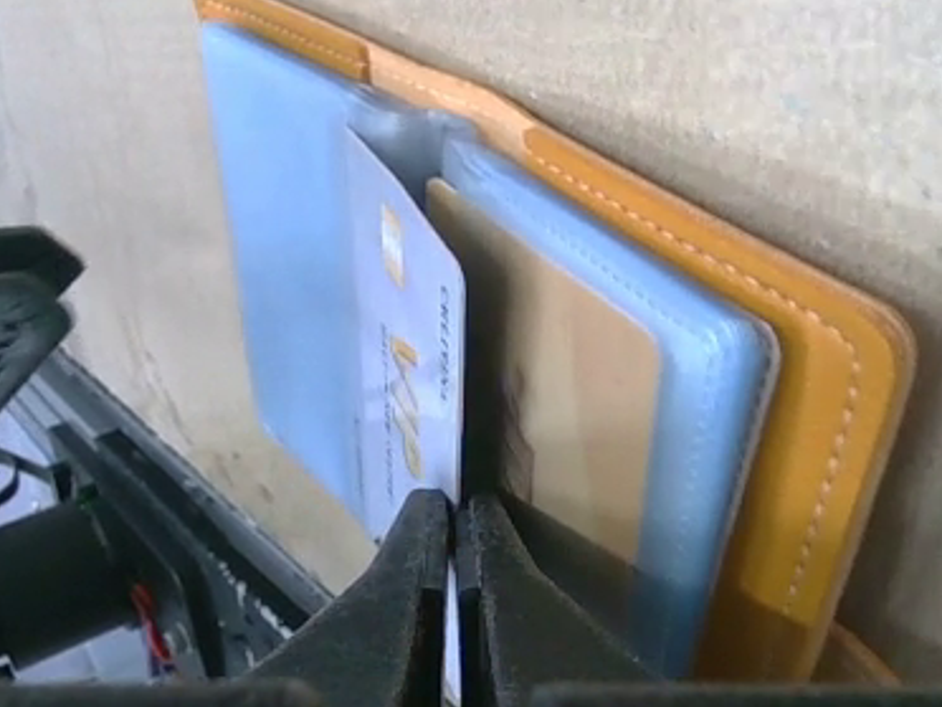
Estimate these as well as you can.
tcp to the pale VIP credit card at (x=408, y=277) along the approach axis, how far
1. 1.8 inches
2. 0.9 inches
2

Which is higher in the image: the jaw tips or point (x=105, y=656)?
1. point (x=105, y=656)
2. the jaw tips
2

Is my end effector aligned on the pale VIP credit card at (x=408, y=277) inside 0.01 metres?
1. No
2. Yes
1

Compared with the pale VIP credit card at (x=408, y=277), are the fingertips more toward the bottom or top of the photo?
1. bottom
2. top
1

